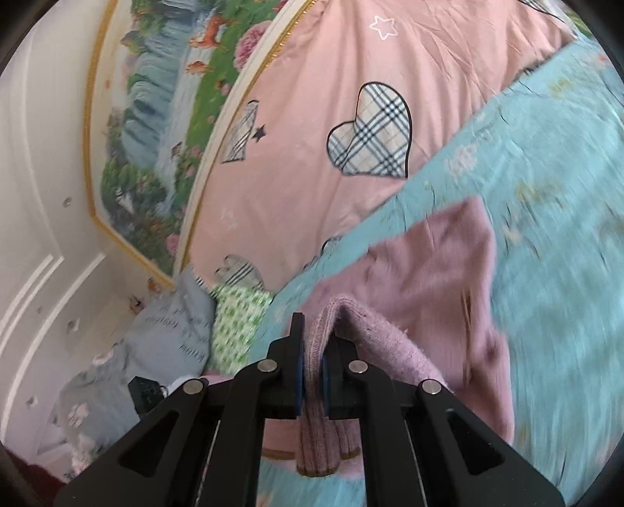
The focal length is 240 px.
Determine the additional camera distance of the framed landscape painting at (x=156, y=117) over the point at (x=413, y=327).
0.456 m

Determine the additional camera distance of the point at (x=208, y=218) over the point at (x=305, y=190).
0.164 m

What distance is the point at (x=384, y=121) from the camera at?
0.378 m

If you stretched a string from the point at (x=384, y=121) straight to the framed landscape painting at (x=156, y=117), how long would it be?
0.860 m

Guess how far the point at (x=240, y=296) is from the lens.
0.808 m

